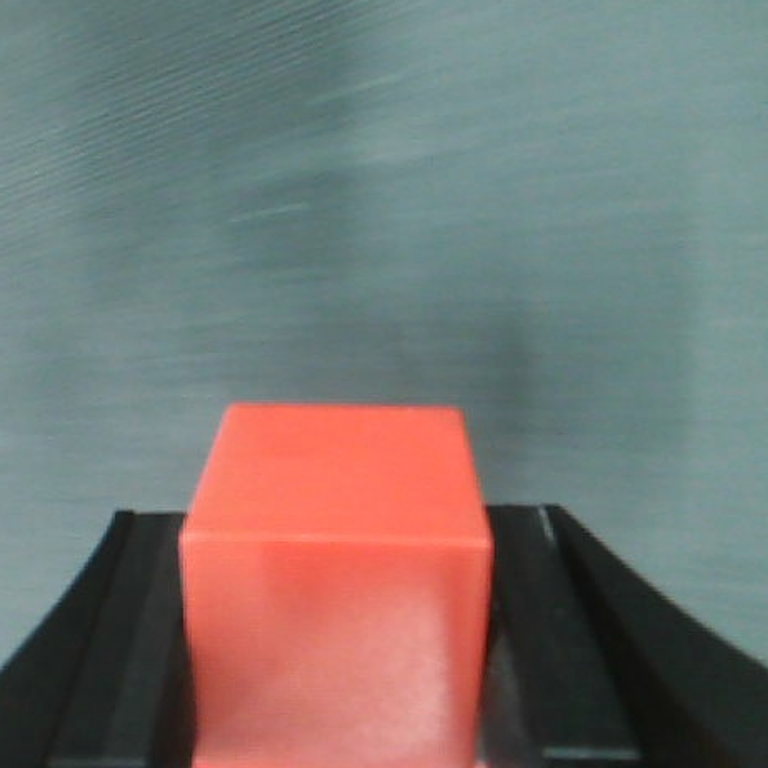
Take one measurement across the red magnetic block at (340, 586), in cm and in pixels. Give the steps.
Actual size ≈ 3.4 cm
Edges: (184, 586), (488, 586)
Size in pixels = 488 − 184 = 304 px
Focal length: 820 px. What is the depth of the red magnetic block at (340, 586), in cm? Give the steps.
Distance from the camera = focal length × actual size ÷ size in pixels = 820 × 3.4 ÷ 304 = 9.2 cm
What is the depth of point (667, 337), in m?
0.155
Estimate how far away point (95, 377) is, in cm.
16.3
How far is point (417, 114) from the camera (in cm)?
15.1
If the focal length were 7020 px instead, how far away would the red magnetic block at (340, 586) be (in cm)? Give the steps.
Distance from the camera = focal length × actual size ÷ size in pixels = 7020 × 3.4 ÷ 304 = 78.5 cm
